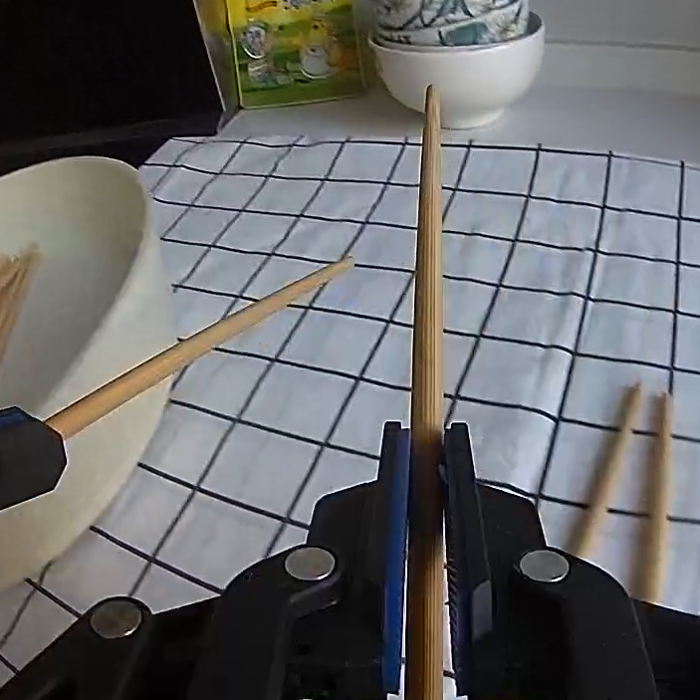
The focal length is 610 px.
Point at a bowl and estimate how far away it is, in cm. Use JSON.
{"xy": [481, 82], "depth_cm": 40.8}
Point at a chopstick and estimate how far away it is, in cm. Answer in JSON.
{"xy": [426, 554], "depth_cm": 9.8}
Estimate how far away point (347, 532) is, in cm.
8.6
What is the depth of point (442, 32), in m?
0.38
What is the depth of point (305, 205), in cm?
39.5
